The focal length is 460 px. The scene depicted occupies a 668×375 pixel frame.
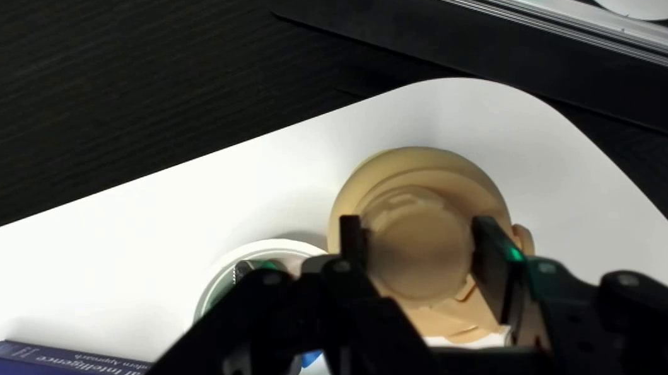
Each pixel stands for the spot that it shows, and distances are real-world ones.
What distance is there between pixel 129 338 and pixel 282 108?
2.678 feet

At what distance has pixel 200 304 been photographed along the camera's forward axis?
374 mm

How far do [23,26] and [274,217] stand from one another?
3.855 ft

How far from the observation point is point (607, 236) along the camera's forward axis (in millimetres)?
417

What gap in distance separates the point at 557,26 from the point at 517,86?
0.058m

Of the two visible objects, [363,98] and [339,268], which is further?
[363,98]

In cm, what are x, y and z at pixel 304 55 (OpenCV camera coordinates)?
(-7.3, -33.1, 116.5)

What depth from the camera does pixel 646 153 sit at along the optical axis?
1.188 metres

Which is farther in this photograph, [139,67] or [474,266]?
[139,67]

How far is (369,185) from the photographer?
20.6 centimetres

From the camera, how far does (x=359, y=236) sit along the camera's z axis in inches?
5.79

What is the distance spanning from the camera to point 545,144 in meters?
0.418

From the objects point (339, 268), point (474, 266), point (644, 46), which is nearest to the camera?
point (339, 268)

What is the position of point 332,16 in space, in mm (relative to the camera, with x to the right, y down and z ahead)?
(-1, -157, 425)

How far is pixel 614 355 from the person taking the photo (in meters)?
0.087

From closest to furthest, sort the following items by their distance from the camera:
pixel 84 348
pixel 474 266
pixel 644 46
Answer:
pixel 474 266 → pixel 644 46 → pixel 84 348

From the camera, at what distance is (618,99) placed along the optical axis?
41.5 cm

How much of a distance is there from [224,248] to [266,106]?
0.791m

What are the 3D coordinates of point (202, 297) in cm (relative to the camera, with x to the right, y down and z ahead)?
(-10.7, 9.0, 37.4)

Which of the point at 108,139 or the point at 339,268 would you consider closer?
the point at 339,268

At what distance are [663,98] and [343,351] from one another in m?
0.437

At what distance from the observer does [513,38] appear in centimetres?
41.8

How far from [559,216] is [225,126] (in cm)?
91.9
